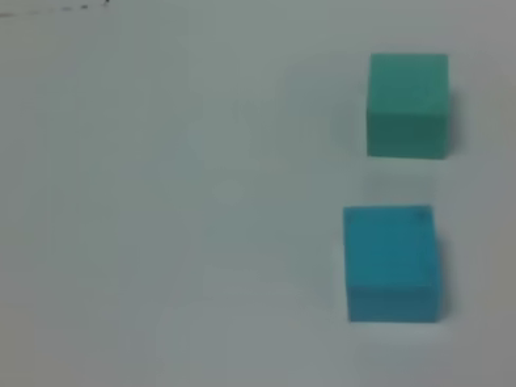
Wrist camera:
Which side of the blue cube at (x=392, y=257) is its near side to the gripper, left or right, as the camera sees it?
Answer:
left
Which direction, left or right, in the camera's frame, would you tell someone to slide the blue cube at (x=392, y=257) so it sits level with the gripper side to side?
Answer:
left
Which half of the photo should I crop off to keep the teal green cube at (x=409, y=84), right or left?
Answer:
left
